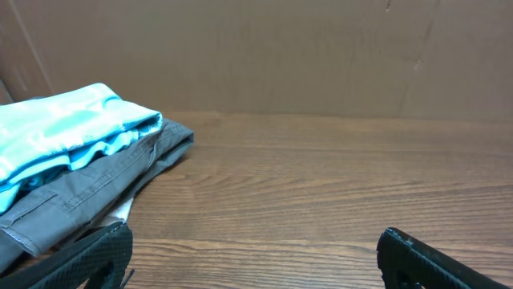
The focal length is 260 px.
The lateral move that lines the hand up with the light blue T-shirt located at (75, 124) is 23 centimetres left.
The approach depth from the fingertips to the light blue T-shirt is about 23 centimetres.
